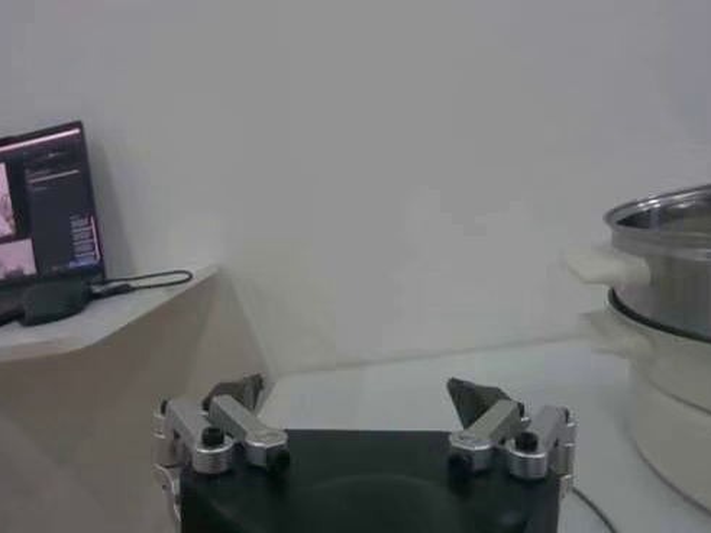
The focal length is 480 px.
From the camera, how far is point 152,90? Approximately 28.9 inches.
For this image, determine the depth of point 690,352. Depth: 13.6 inches.
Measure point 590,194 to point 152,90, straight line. I'd say 26.5 inches.
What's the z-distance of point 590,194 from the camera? It's about 26.6 inches away.
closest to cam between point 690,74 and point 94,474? point 690,74
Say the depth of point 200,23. 27.8 inches from the camera.
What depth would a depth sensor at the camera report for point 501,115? I'd estimate 26.6 inches.
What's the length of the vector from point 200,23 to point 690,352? Roughly 28.8 inches in a straight line.
